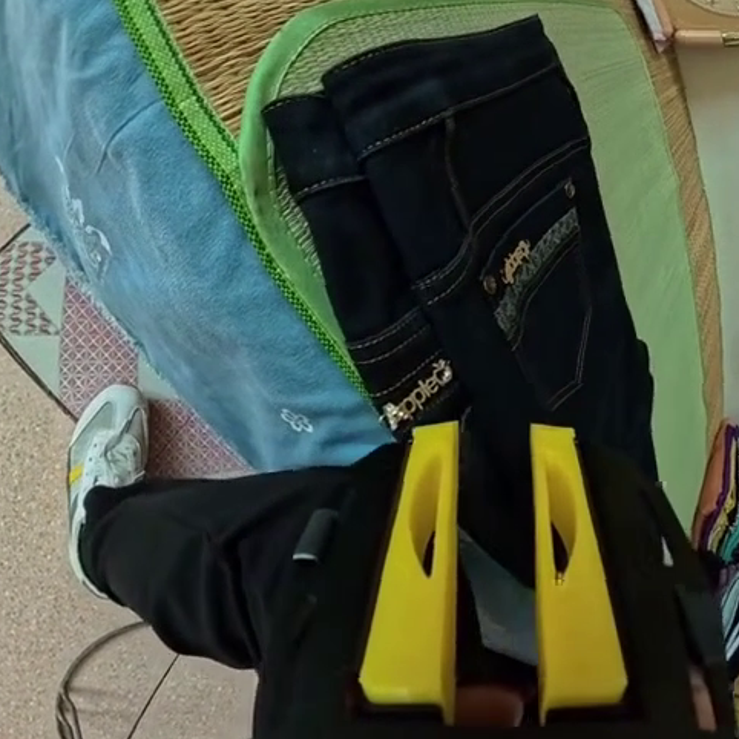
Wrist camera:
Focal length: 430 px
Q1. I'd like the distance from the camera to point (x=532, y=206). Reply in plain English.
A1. Looks like 27.7 centimeters.

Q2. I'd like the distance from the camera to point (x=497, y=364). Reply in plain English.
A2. Looks like 23.6 centimeters.

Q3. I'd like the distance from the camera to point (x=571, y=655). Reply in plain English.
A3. Looks like 5.3 centimeters.

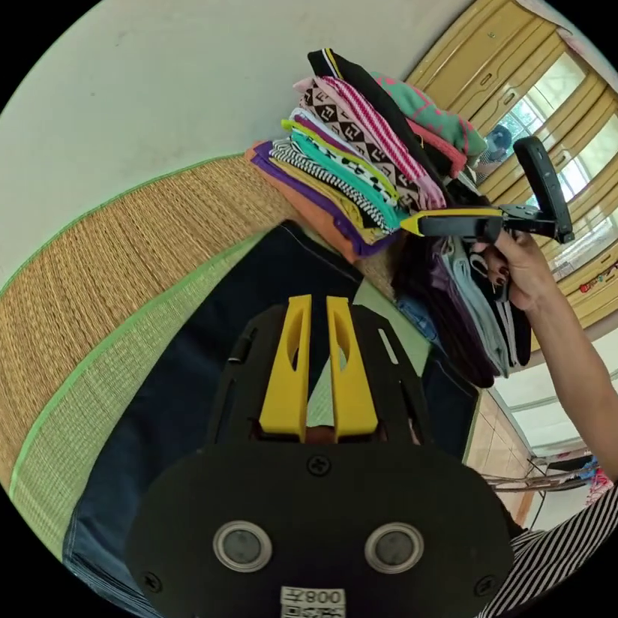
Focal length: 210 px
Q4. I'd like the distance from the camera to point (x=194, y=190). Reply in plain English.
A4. Looks like 37.0 centimeters.

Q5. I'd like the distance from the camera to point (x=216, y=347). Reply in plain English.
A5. Looks like 27.0 centimeters.

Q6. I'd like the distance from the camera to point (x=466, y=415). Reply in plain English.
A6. Looks like 38.8 centimeters.

